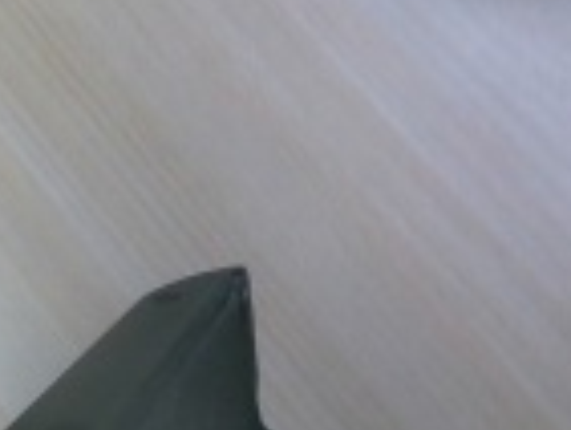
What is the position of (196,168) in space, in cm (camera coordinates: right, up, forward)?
(-1.6, 0.9, 17.8)

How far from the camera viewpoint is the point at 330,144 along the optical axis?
0.567 ft

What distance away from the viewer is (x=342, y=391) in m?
0.171

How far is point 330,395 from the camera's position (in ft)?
0.562

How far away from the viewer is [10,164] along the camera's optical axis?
186 mm

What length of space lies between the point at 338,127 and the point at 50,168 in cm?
5.6

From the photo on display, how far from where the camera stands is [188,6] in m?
0.179

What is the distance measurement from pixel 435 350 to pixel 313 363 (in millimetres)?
24

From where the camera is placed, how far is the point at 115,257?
181 mm

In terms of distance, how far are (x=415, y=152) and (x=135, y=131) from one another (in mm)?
54

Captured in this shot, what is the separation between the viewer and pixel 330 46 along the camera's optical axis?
6.83 inches

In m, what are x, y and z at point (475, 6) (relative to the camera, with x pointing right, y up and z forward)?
(0.037, 0.040, 0.168)

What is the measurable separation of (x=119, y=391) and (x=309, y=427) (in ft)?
0.331

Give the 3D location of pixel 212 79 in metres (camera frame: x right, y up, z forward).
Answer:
(-0.013, 0.026, 0.178)

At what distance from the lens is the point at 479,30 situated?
0.549ft

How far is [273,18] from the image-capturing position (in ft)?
0.577

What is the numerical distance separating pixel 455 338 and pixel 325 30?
0.064m

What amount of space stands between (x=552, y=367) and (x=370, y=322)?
0.036 meters
